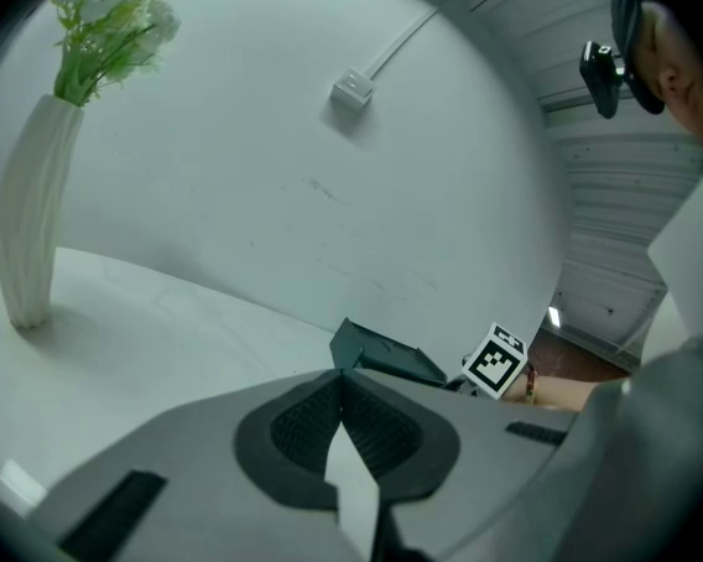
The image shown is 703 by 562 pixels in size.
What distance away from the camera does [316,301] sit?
1.547ft

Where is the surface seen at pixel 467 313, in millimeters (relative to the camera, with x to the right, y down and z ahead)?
(483, 136, 714)

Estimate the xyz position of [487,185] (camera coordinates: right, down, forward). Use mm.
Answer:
(517, -359, 583)

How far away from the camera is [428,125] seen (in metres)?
0.447

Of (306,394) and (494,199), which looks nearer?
(306,394)

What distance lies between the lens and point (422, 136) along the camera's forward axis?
45.1 cm

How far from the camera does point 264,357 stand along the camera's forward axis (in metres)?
0.265

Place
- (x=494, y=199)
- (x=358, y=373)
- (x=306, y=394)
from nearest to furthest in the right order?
(x=306, y=394), (x=358, y=373), (x=494, y=199)

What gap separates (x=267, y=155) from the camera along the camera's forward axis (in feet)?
1.123

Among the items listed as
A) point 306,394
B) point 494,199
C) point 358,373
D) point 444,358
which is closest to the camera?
point 306,394

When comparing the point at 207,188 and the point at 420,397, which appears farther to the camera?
the point at 207,188

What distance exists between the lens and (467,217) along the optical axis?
1.905 feet

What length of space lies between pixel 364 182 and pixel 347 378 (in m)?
0.452

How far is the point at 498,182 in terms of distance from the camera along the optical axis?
604 mm

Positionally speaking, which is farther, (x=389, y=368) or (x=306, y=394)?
(x=389, y=368)

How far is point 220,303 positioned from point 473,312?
0.889 meters

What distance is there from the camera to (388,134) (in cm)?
41.8

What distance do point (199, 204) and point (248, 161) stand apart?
143mm

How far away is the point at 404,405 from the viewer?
0.070 m

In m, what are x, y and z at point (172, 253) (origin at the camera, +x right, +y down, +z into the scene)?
(-0.404, -0.064, 0.316)

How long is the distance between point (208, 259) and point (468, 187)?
801 mm

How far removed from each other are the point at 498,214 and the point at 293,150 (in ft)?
2.569

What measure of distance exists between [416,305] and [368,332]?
9.40 inches
